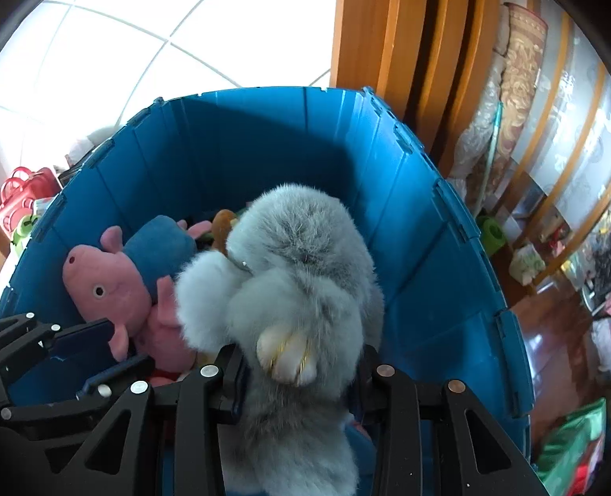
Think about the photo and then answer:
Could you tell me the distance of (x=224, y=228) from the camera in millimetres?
248

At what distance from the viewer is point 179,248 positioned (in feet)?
0.837

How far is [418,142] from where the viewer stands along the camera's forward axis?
212mm

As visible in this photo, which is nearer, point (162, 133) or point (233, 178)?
point (162, 133)

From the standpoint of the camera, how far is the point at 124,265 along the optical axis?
0.655 feet

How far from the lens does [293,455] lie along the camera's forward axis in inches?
2.46

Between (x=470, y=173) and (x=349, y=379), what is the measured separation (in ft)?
3.334

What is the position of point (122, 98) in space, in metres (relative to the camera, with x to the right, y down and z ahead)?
(-0.516, -0.444, 0.447)

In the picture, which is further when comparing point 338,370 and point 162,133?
point 162,133

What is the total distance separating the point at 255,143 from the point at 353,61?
338mm

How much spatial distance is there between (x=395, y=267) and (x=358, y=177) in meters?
0.191

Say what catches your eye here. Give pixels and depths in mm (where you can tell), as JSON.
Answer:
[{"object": "grey fluffy plush", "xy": [298, 276], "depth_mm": 87}, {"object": "red basket", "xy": [23, 189]}, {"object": "bin", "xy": [440, 276], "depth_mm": 163}]

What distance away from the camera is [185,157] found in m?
0.435

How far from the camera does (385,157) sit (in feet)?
0.896

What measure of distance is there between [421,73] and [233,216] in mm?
644

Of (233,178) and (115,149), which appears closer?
(115,149)

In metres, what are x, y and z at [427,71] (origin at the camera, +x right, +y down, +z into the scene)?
(0.337, -0.491, 0.473)

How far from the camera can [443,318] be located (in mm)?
152
